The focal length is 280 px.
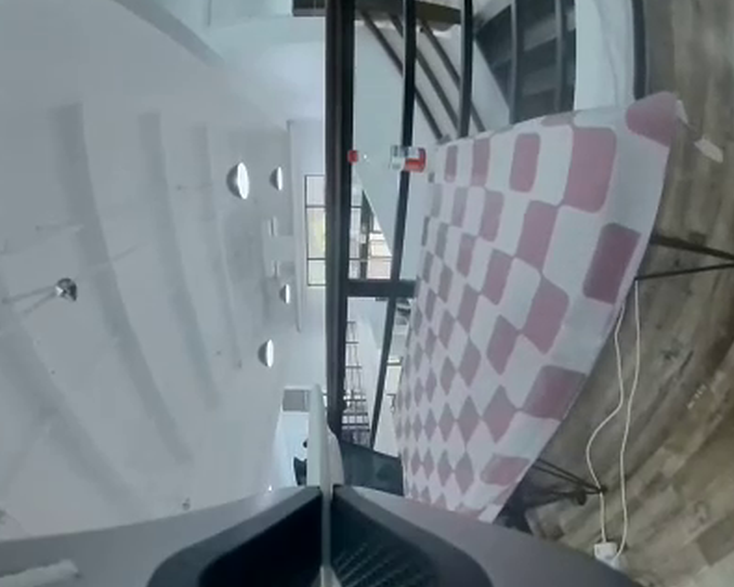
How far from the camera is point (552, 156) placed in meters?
0.342

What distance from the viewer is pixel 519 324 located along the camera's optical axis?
413 mm

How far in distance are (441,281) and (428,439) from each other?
0.452m

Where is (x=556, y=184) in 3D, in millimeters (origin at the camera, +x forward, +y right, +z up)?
(341, 245, 149)

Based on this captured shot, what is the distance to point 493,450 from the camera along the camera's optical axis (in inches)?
16.82

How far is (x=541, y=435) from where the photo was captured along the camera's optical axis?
1.245ft

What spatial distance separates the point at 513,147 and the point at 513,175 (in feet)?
0.153

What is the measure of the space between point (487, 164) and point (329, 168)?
526mm

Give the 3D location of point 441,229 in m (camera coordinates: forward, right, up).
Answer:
(0.751, 0.194, 0.170)

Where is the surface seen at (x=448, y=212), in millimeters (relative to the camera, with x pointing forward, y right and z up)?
(708, 202, 203)

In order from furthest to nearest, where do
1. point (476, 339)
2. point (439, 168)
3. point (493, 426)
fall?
point (439, 168), point (476, 339), point (493, 426)

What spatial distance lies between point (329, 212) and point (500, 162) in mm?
584

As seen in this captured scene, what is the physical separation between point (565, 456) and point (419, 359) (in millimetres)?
924

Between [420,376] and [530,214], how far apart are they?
1.982 ft

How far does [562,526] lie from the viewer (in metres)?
0.912

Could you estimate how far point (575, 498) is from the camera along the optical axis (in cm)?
87.1

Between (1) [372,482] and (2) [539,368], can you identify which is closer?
(2) [539,368]

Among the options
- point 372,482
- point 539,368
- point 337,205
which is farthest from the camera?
point 372,482

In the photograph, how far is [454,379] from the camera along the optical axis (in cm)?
62.9

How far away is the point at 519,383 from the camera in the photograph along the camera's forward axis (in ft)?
1.288

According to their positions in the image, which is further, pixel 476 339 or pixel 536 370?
pixel 476 339

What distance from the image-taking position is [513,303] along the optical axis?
43.4cm

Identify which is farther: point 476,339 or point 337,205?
point 337,205
